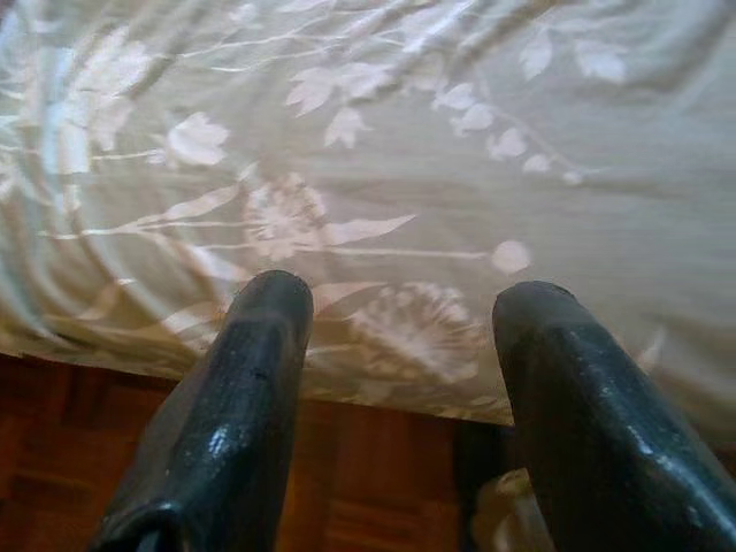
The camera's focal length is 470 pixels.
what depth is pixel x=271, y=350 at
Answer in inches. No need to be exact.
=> ~3 in
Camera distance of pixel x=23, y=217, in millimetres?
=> ~320 mm
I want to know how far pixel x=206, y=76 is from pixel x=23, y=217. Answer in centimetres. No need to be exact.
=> ~16 cm
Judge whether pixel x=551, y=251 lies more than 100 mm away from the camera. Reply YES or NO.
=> YES
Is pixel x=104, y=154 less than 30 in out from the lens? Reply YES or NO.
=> YES
